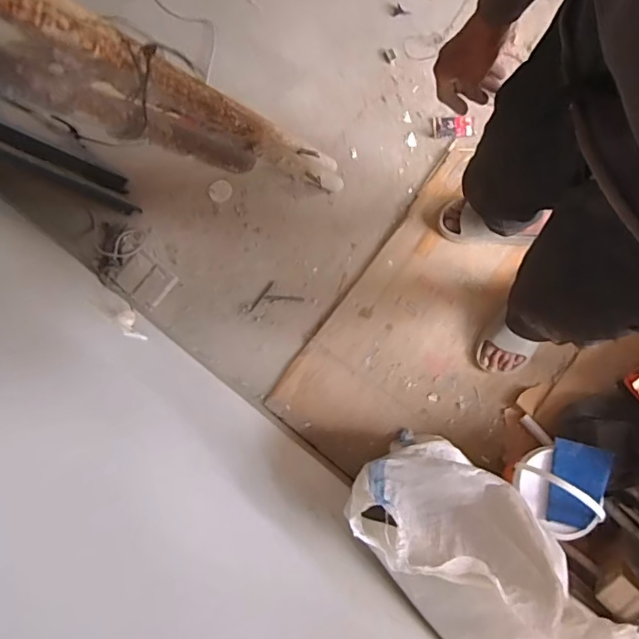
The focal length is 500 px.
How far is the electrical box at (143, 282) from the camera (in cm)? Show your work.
Edges: (125, 261), (164, 300)
Physical size ~ 14.1 cm
Size in pixels = sqrt((164 - 125)**2 + (300 - 261)**2) = 55 px
Depth = focal length * physical size / size in pixels = 500 * 14.1 / 55 = 128.2 cm
